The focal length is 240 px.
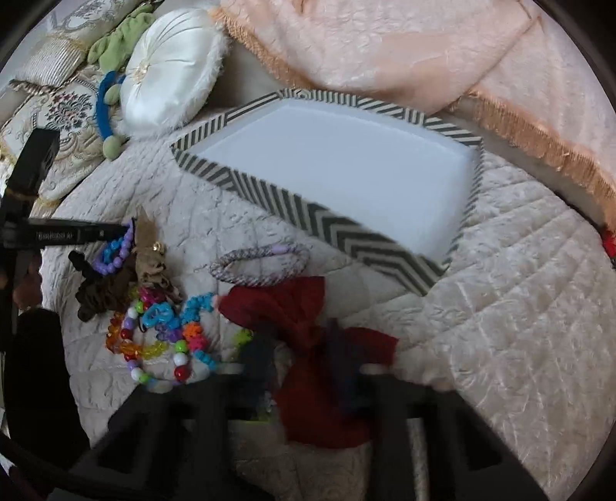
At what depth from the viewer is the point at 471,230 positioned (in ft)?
0.535

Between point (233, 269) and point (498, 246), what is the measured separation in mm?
224

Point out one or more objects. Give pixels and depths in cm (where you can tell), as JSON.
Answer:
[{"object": "braided lilac hair tie", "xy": [260, 264]}, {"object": "empty zigzag-striped tray", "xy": [308, 216], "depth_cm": 15.8}, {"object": "red fabric bow", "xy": [308, 308], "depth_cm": 13.3}, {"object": "dark scrunchie", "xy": [100, 293], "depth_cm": 14.2}]

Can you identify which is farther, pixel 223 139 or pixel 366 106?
pixel 223 139

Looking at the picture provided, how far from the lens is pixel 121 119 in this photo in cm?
45.0

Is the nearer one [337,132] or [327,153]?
[327,153]

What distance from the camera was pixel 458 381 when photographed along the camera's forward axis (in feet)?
0.338

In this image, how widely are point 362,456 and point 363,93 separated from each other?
390 millimetres

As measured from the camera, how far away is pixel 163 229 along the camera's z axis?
8.35 inches

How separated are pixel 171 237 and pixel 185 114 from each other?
0.348 meters

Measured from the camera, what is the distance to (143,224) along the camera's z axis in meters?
0.191

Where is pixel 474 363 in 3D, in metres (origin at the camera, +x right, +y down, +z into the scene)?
(0.110, 0.062, 0.106)

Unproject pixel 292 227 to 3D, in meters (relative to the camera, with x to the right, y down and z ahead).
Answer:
(-0.004, -0.029, 0.187)

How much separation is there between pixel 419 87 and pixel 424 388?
0.336 meters

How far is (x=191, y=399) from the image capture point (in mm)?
62

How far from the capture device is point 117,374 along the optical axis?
0.126 metres

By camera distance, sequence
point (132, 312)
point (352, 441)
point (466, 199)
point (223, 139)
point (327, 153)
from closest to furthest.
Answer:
1. point (352, 441)
2. point (132, 312)
3. point (466, 199)
4. point (327, 153)
5. point (223, 139)

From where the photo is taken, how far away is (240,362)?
82 mm
